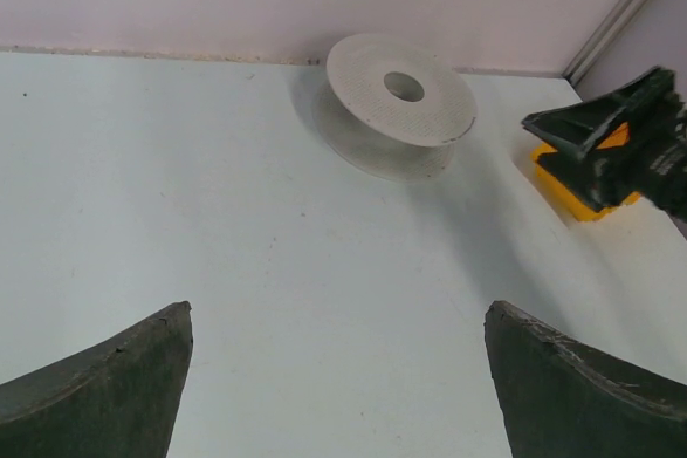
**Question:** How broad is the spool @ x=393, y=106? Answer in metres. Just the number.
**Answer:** 0.167

